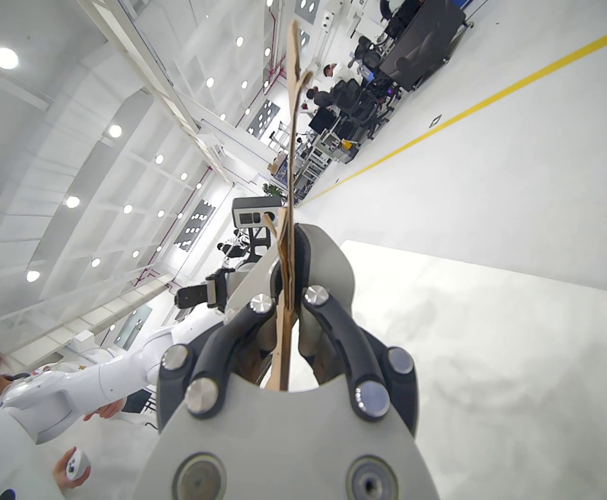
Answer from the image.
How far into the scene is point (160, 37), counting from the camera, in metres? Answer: 3.174
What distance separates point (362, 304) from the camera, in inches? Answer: 19.0
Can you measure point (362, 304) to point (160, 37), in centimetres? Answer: 471.0
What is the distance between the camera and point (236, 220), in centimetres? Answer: 30.1
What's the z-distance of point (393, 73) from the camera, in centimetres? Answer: 225.0
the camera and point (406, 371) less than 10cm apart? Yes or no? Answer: Yes
